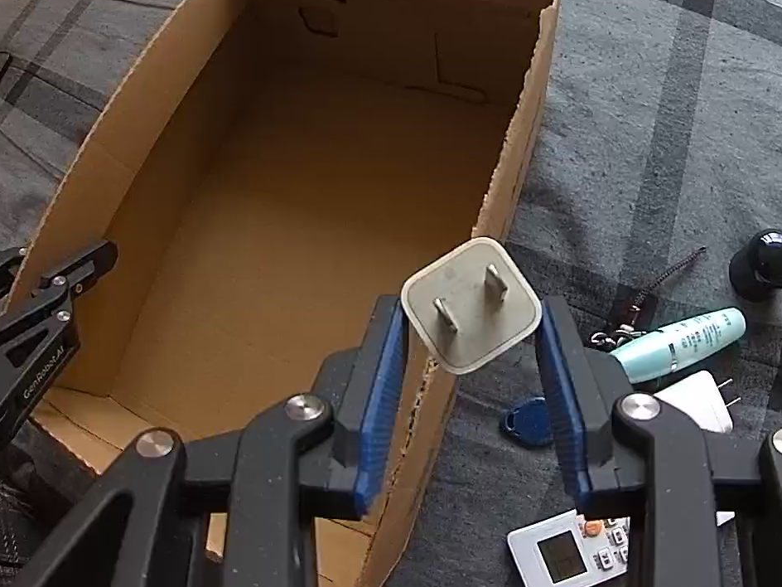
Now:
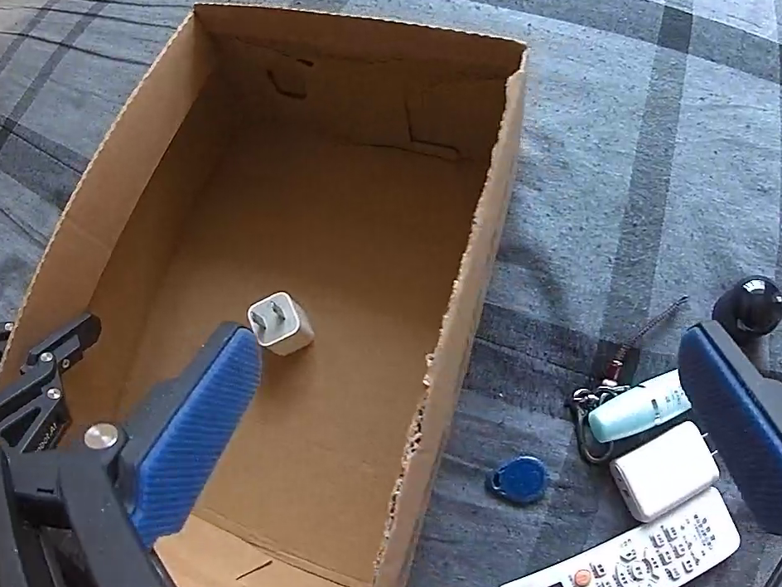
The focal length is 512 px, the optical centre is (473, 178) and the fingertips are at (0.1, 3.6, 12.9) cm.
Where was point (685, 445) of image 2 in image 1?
[701, 393]
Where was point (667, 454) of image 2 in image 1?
[683, 401]
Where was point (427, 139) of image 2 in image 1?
[454, 81]
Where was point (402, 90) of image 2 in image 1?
[432, 31]
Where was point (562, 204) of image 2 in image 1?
[585, 150]
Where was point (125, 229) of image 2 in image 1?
[149, 155]
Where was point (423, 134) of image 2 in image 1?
[451, 76]
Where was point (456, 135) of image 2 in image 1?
[482, 77]
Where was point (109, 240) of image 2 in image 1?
[132, 164]
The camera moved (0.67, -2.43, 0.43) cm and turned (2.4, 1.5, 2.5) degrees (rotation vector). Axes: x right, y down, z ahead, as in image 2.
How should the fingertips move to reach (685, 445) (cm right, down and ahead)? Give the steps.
In image 1: (701, 393)
Lens distortion: too large to triangulate
Depth ≈ 23.5 cm
Right of the camera ≈ 11.6 cm
Down from the camera ≈ 14.6 cm
Offset = (right, down, depth) - fingertips = (11.6, 14.6, 23.5) - (0.1, 3.6, 12.9) = (11.5, 11.0, 10.6) cm
Is that point where the fingertips would close? no
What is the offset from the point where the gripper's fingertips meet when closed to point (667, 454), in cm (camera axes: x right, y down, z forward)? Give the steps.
In image 1: (683, 401)
Lens distortion: too large to triangulate
Depth ≈ 23.3 cm
Right of the camera ≈ 10.5 cm
Down from the camera ≈ 14.9 cm
Offset = (right, down, depth) - fingertips = (10.5, 14.9, 23.3) - (0.1, 3.6, 12.9) = (10.4, 11.3, 10.4) cm
Is that point where the fingertips would close? no
